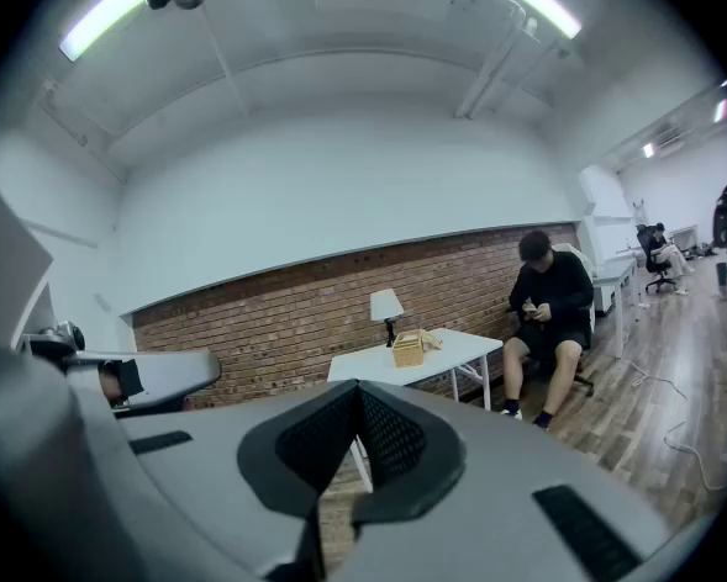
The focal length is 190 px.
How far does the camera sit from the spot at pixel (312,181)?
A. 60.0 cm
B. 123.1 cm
B
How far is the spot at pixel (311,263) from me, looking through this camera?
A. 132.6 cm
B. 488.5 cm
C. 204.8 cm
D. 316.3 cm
A
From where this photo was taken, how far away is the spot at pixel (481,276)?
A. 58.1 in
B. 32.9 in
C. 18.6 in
A
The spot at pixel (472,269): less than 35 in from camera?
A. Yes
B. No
B
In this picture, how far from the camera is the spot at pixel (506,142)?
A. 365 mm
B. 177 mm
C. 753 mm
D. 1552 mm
D
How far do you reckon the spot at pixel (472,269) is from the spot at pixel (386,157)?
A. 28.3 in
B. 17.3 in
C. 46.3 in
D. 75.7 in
C
